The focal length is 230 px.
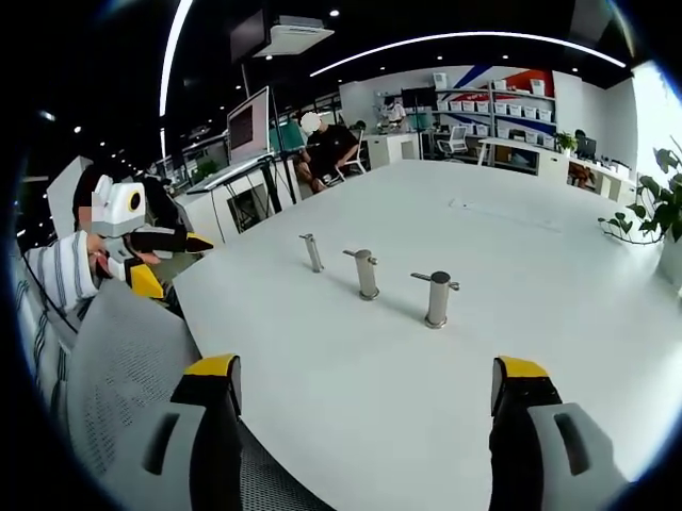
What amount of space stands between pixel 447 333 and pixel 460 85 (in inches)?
225.28

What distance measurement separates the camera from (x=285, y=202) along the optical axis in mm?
2131

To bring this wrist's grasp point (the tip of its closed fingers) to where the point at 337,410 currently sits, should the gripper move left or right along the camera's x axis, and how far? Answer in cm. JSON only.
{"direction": "left", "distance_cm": 2.1}

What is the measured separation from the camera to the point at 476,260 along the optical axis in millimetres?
319

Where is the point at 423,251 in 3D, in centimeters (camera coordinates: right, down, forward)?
(11.1, -1.5, 36.1)

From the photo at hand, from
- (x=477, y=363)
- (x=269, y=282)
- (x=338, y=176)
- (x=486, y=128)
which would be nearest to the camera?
(x=477, y=363)

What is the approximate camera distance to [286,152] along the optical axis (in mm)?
1680

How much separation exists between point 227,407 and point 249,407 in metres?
0.158

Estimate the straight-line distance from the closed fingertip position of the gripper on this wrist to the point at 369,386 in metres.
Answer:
0.085

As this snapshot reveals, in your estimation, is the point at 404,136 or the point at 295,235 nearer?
the point at 295,235

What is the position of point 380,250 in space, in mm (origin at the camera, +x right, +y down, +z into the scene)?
(42, -17, 384)

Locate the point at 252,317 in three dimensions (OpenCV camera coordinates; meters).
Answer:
(-0.147, 0.081, 0.289)

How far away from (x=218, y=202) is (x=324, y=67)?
4.254 metres

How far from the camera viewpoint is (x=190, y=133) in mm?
3522

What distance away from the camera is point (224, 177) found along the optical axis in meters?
0.531

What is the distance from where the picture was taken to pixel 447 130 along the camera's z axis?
14.154ft

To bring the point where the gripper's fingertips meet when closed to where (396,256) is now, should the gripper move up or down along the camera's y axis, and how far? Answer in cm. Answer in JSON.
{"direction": "up", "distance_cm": 6.9}

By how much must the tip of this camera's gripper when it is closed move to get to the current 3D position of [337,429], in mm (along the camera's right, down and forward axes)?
(-20, 83, 29)

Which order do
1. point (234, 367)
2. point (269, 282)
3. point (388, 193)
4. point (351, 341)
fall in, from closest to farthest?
point (234, 367) < point (351, 341) < point (269, 282) < point (388, 193)

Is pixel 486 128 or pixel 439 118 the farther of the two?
pixel 439 118

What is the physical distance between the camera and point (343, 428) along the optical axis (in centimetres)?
15.5

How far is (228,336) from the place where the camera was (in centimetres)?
26.1

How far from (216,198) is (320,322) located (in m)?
1.828

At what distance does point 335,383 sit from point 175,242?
0.284 meters

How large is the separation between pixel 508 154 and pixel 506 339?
16.448 feet

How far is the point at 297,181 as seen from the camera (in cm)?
233.6
